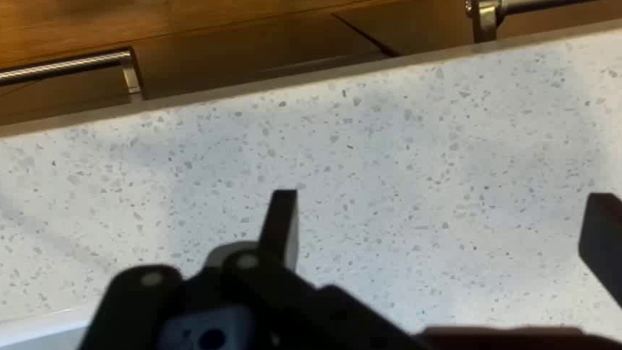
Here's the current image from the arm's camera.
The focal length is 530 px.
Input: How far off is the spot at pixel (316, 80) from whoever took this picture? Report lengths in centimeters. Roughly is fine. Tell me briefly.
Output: 28 centimetres or so.
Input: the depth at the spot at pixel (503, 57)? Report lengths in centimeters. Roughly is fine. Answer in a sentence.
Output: I'd say 27 centimetres.
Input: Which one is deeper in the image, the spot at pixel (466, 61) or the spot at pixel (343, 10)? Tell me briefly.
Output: Looks like the spot at pixel (343, 10).
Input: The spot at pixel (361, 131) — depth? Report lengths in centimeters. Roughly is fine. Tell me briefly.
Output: Roughly 28 centimetres.
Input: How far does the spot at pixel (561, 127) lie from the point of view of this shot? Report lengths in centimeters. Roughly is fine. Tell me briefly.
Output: Estimated at 29 centimetres.
